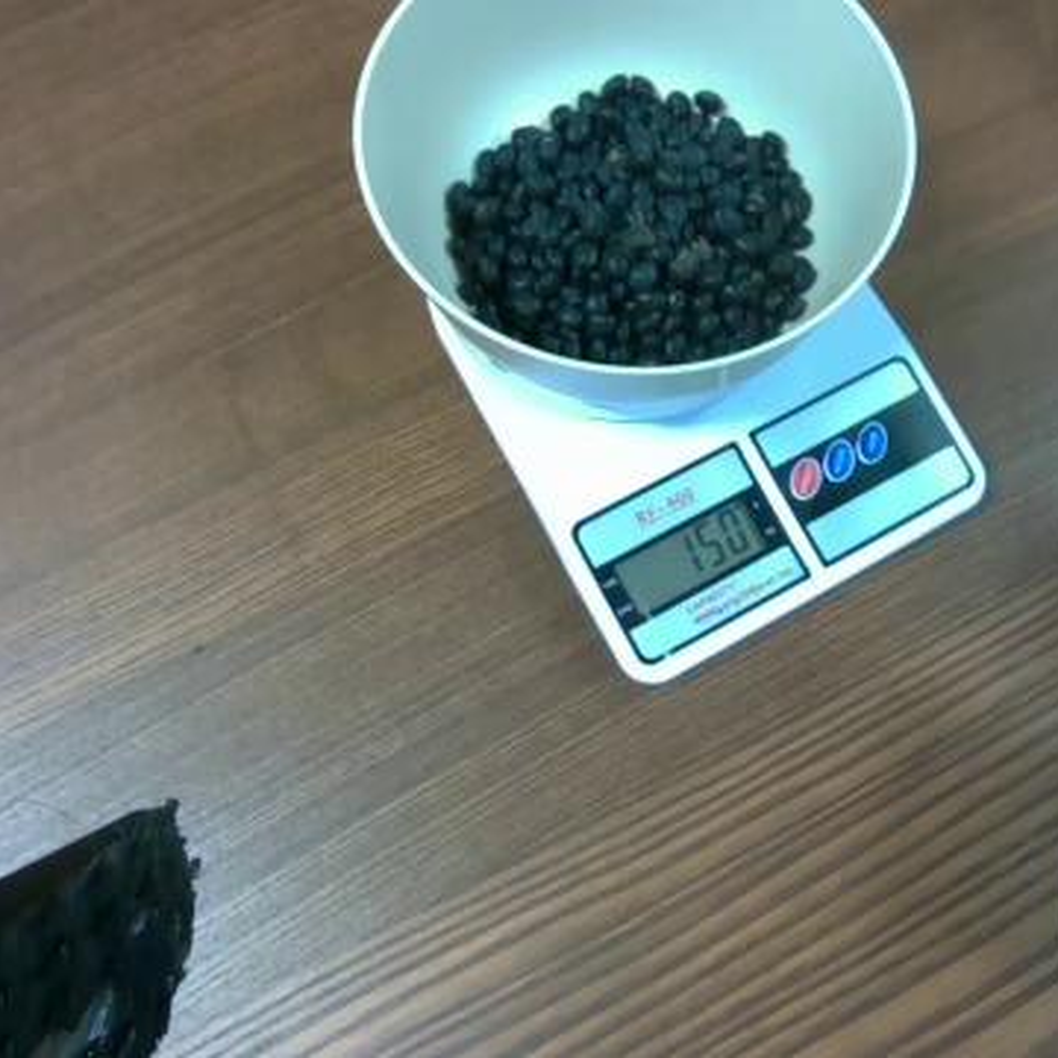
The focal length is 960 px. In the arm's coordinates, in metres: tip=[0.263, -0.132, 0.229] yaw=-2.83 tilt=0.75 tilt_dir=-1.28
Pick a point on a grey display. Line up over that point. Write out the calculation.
Grey display: pixel (715, 545)
Spot straight below the gripper: (637, 833)
Offset right in the image ≈ 0.025 m
Offset up in the image ≈ 0.097 m
Image right, in the arm's axes = (cos(yaw), sin(yaw)) = (cos(-2.83), sin(-2.83)) = (-0.952, -0.307)
Image up, in the arm's axes = (-sin(yaw), cos(yaw)) = (0.307, -0.952)
Move = offset right × image right + offset up × image up = 0.025 × (-0.952, -0.307) + 0.097 × (0.307, -0.952) = (0.006, -0.100) m
Target = tip + move = (0.263, -0.132) + (0.006, -0.100) = (0.269, -0.232) m
Distance to move = √(0.006² + (-0.100)²) = 0.100 m
Already lined up (within 0.02 m)? 0.100 ≥ 0.02, so no
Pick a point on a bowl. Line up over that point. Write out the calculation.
Bowl: pixel (480, 63)
Spot straight below the gripper: (637, 833)
Offset right in the image ≈ -0.059 m
Offset up in the image ≈ 0.249 m
Image right, in the arm's axes = (cos(yaw), sin(yaw)) = (cos(-2.83), sin(-2.83)) = (-0.952, -0.307)
Image up, in the arm's axes = (-sin(yaw), cos(yaw)) = (0.307, -0.952)
Move = offset right × image right + offset up × image up = -0.059 × (-0.952, -0.307) + 0.249 × (0.307, -0.952) = (0.133, -0.219) m
Target = tip + move = (0.263, -0.132) + (0.133, -0.219) = (0.396, -0.351) m
Distance to move = √(0.133² + (-0.219)²) = 0.256 m
Already lined up (within 0.02 m)? 0.256 ≥ 0.02, so no
